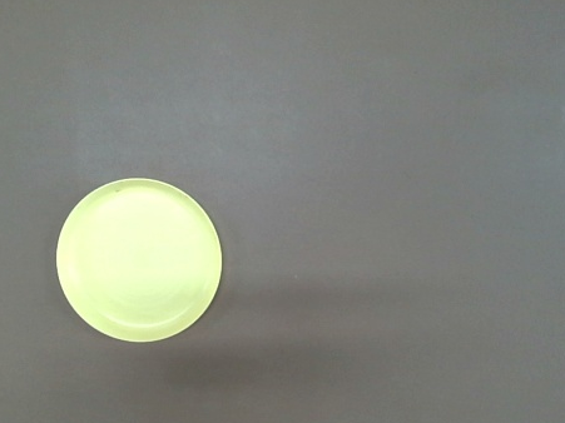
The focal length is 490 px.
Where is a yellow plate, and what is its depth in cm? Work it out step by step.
Location: (138, 250)
Edges: (57, 260), (221, 260)
Span in pixels = 221 - 57 = 164 px
Real span: about 18.6 cm
Depth = focal length * real span / span in pixels = 490 * 18.6 / 164 = 55.6 cm
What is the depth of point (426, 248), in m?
0.557
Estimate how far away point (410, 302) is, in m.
0.565
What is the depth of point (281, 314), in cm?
56.9
